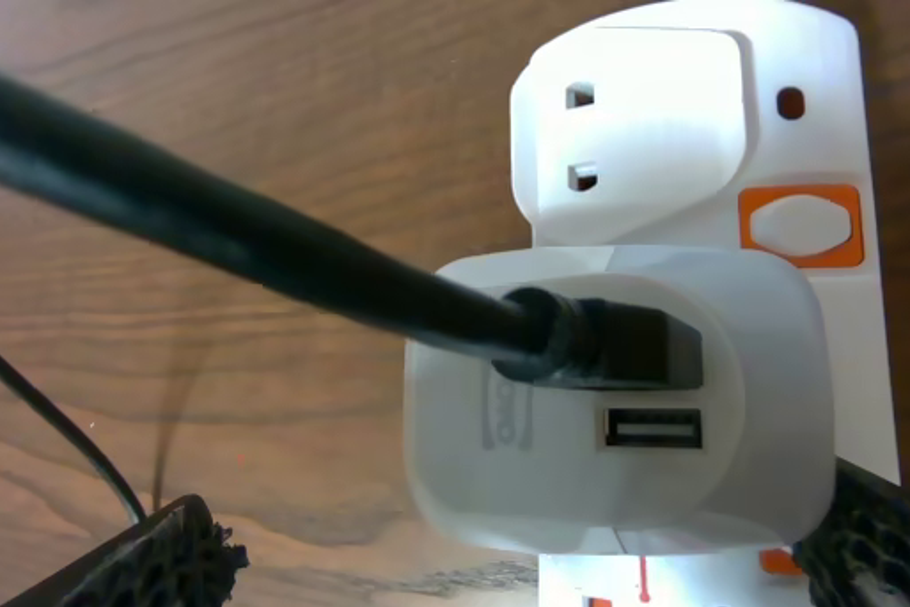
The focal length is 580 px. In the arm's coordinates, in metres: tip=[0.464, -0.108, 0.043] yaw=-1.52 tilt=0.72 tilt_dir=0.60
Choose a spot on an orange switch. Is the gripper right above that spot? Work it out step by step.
Orange switch: at (799, 226)
Spot straight below the gripper: (483, 528)
Error right in the picture ~ 0.052 m
Error up in the picture ~ 0.053 m
Picture right, in the arm's axes = (cos(yaw), sin(yaw)) = (cos(-1.52), sin(-1.52)) = (0.051, -0.999)
Picture up, in the arm's axes = (-sin(yaw), cos(yaw)) = (0.999, 0.051)
Move = error right * picture right + error up * picture up = 0.052 * (0.051, -0.999) + 0.053 * (0.999, 0.051) = (0.056, -0.049) m
Target = tip + move = (0.464, -0.108) + (0.056, -0.049) = (0.520, -0.157) m
Distance to move = sqrt(0.056**2 + (-0.049)**2) = 0.074 m
Lined up (within 0.02 m)? 0.074 >= 0.02, so no
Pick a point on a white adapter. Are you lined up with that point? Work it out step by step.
White adapter: at (605, 409)
Spot straight below the gripper: (483, 528)
Error right in the picture ~ 0.022 m
Error up in the picture ~ 0.020 m
Picture right, in the arm's axes = (cos(yaw), sin(yaw)) = (cos(-1.52), sin(-1.52)) = (0.051, -0.999)
Picture up, in the arm's axes = (-sin(yaw), cos(yaw)) = (0.999, 0.051)
Move = error right * picture right + error up * picture up = 0.022 * (0.051, -0.999) + 0.020 * (0.999, 0.051) = (0.021, -0.021) m
Target = tip + move = (0.464, -0.108) + (0.021, -0.021) = (0.485, -0.129) m
Distance to move = sqrt(0.021**2 + (-0.021)**2) = 0.030 m
Lined up (within 0.02 m)? 0.030 >= 0.02, so no
